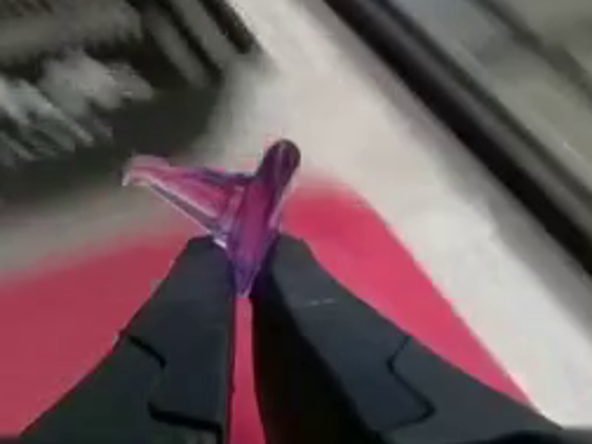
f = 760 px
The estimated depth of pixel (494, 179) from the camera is 32.1 centimetres.
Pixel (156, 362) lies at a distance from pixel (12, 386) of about 14.1 centimetres.
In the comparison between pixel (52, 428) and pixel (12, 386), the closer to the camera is pixel (52, 428).
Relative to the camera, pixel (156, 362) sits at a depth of 7.0 centimetres.
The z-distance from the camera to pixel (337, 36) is 37.8 centimetres.
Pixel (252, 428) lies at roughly 23.1 centimetres from the camera.
